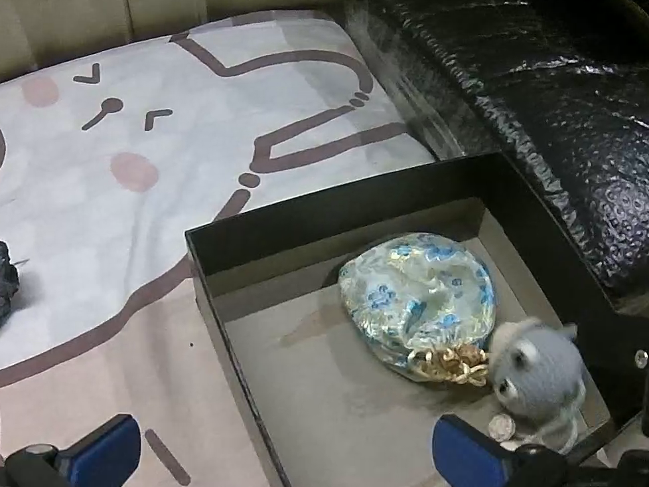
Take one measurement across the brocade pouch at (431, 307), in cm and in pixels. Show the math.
Real span ≈ 8.9 cm
Endpoints: (341, 302), (496, 312)
Span in the image = √((496 - 341)² + (312 - 302)²) = 155 px
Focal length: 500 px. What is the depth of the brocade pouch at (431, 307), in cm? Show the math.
Depth = focal length × real span / span in the image = 500 × 8.9 / 155 = 28.7 cm
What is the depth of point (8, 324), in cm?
27.6
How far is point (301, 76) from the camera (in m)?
0.38
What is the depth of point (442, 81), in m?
0.30
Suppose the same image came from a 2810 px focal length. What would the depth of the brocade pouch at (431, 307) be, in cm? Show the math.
Depth = focal length × real span / span in the image = 2810 × 8.9 / 155 = 161.3 cm
